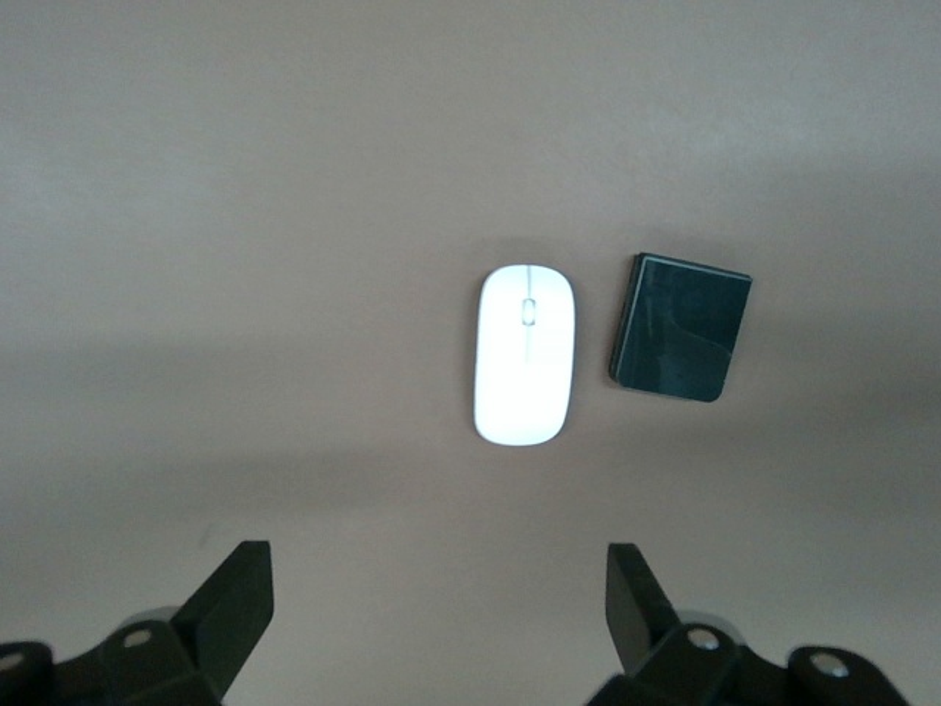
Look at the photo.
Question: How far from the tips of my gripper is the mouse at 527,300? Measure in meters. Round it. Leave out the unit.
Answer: 0.20

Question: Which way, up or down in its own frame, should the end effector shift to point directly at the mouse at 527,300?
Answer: up

